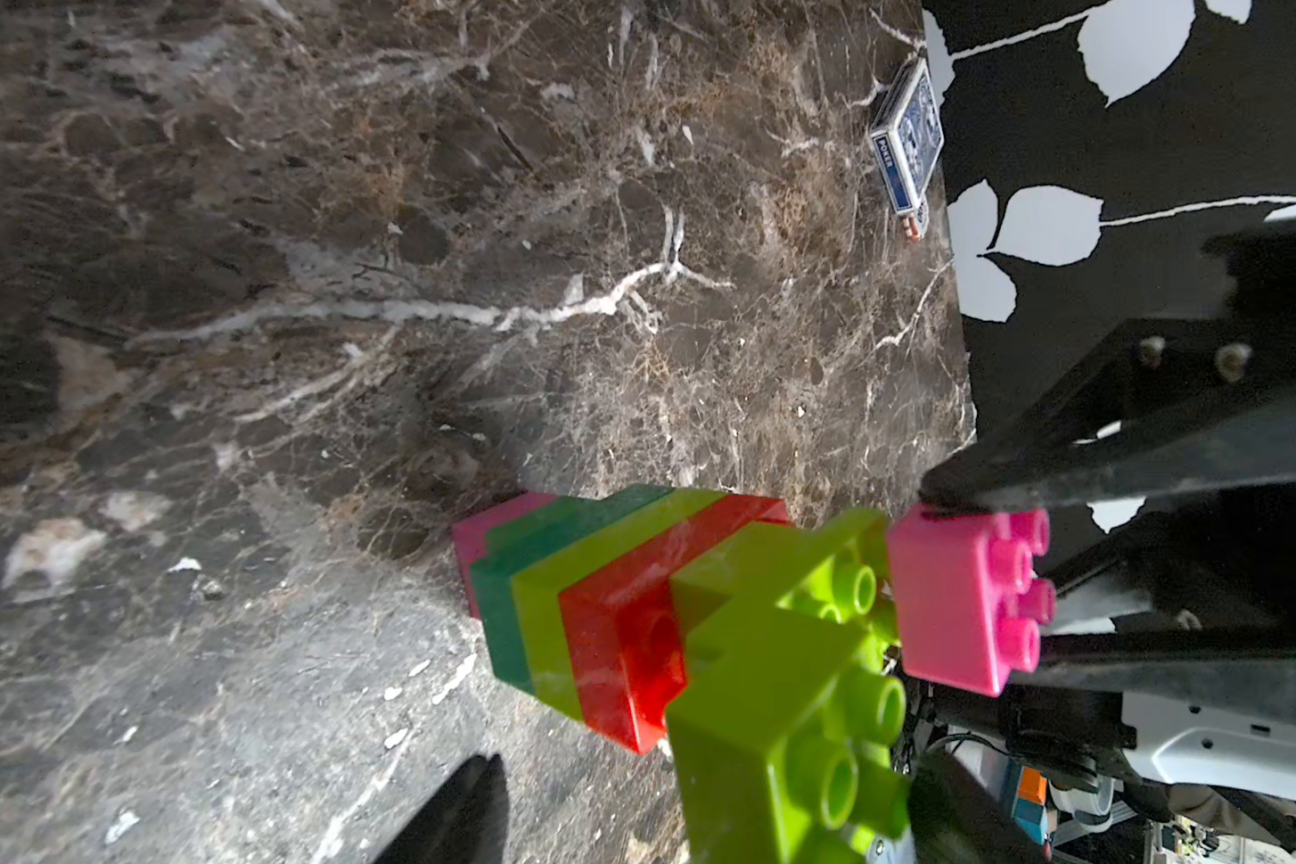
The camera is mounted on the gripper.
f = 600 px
### Do you know how wide the pink brick at pixel (972, 599) is in centimeters? Just the number.
3.2

### Camera distance of the pink brick at pixel (972, 599) in centimeters? Just the number.
11.7

